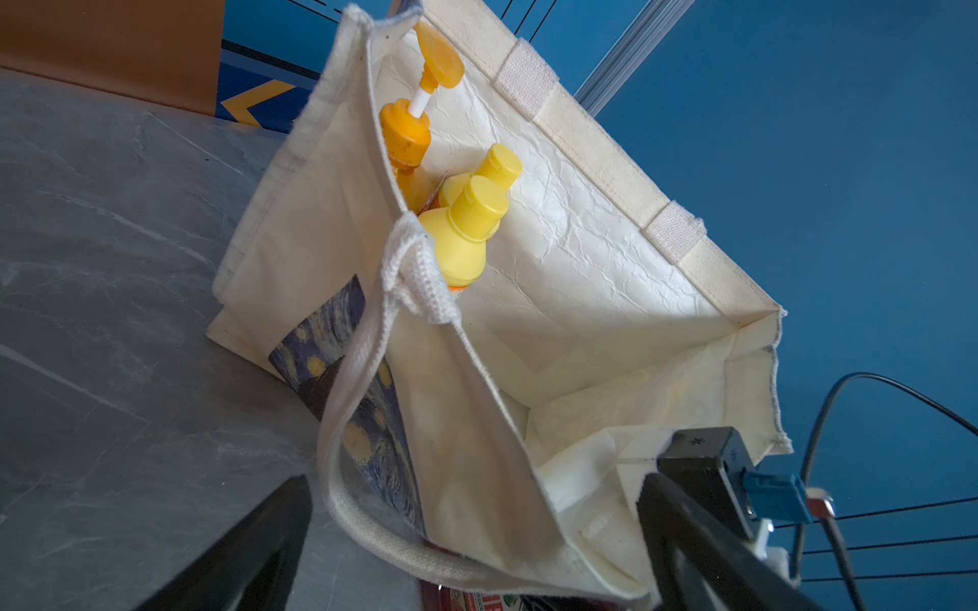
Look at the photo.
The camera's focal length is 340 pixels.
Q1. tool tip to the shopping bag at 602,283, distance please
A1. Estimated at 25 centimeters.

Q2. What about the yellow cap at 480,206, within 11 centimeters of the jaw tips?
A2. No

Q3. What translation of the gripper, in its own frame, lands the fingertips on the orange dish soap bottle at 405,123?
A3. Approximately 5 centimeters to the left, 8 centimeters up and 18 centimeters forward.

